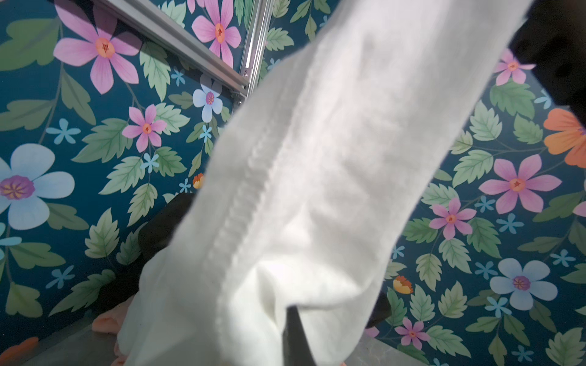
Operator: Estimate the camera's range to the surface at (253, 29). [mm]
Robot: 473 millimeters.
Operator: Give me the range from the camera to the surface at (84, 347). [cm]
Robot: 25.3 centimeters.
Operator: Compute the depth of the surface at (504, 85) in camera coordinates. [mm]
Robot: 353 millimeters.
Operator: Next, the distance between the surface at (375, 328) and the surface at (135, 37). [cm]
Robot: 66.1 centimeters.
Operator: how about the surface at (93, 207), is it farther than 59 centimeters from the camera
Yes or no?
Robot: No.
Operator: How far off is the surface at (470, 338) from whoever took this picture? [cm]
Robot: 40.2 centimeters.
